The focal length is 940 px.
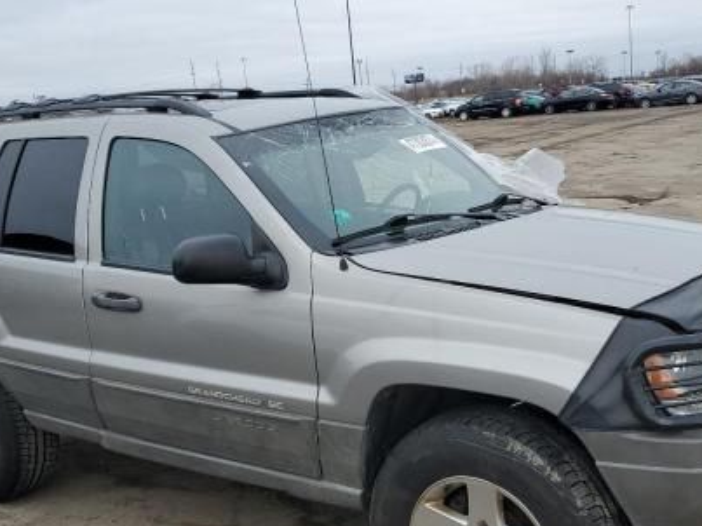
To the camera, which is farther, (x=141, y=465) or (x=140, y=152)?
(x=141, y=465)

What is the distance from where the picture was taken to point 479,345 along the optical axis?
2789mm

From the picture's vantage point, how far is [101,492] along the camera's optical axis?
15.7 feet

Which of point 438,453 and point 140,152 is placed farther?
point 140,152

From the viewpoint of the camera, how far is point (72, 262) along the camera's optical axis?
4008 mm

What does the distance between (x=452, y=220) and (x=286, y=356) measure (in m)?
0.88

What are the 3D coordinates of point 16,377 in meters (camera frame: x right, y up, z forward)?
(-1.52, -0.52, 4.31)

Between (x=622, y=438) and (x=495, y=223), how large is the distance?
48.5 inches

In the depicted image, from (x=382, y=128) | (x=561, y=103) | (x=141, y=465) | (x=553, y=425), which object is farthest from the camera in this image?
(x=561, y=103)

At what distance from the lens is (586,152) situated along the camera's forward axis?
971 inches

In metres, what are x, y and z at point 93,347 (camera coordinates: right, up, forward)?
(-1.08, -0.35, 3.94)

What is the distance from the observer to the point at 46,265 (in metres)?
4.11

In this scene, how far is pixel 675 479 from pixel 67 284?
8.54ft

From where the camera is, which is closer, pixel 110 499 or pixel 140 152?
pixel 140 152

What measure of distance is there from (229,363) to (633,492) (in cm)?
153

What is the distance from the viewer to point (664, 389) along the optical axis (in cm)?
257

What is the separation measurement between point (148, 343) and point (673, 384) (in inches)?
80.0

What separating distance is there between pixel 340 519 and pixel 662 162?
17915mm

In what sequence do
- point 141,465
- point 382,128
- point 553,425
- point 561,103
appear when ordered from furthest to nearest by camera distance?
point 561,103
point 141,465
point 382,128
point 553,425

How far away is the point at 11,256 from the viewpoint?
430cm

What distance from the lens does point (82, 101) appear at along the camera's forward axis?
173 inches

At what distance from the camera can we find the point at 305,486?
11.1 feet

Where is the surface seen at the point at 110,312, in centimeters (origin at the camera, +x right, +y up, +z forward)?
(-97, -20, 380)
